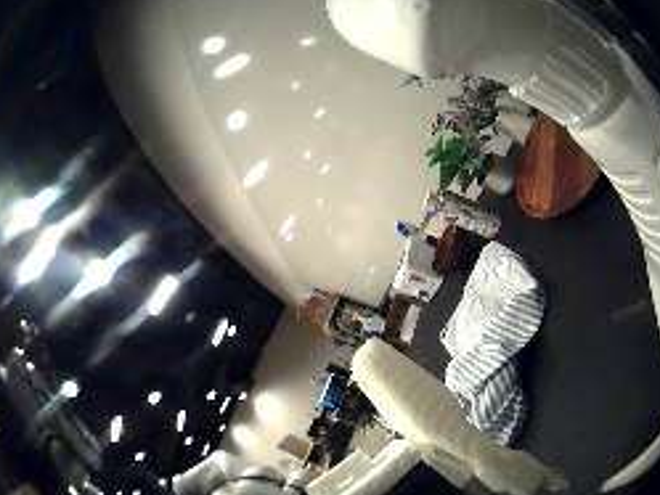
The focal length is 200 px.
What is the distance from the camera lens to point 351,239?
142.0 cm

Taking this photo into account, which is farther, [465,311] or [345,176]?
[345,176]

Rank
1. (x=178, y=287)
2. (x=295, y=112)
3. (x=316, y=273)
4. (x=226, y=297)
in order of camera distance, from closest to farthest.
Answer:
(x=295, y=112) → (x=316, y=273) → (x=178, y=287) → (x=226, y=297)

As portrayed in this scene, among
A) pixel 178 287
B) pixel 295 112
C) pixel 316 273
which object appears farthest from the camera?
pixel 178 287

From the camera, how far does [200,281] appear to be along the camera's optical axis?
3.326 m

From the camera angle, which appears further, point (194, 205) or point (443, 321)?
point (194, 205)

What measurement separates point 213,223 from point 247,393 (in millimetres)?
4522

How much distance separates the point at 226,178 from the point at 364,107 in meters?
1.791

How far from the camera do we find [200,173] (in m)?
2.099

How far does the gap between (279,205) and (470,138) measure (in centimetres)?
129.0

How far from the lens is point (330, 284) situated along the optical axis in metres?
2.322

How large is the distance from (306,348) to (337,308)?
2929 mm

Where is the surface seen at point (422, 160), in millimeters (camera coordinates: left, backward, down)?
(-371, -739, -364)

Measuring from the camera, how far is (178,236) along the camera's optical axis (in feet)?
9.436

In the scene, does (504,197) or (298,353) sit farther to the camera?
(298,353)

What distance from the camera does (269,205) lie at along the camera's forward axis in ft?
4.937

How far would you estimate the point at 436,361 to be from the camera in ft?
1.617

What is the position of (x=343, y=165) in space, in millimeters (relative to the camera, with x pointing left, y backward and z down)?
(-60, -955, -404)

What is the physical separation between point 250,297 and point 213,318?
1.014 metres

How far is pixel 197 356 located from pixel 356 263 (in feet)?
12.692

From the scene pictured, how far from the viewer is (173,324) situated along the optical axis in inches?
113.22

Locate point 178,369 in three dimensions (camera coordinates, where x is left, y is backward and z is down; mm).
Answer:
(2933, -2913, 2236)

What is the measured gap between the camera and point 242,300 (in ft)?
14.009
